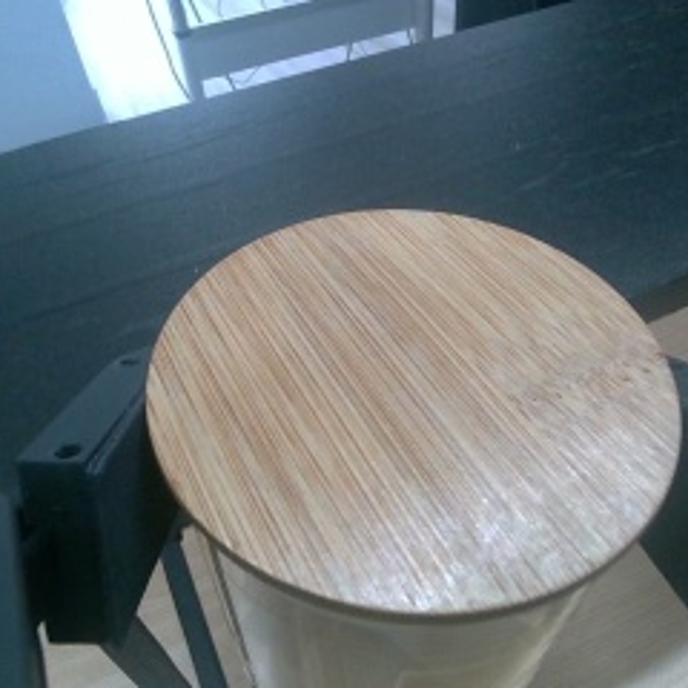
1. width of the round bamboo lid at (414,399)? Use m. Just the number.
0.055
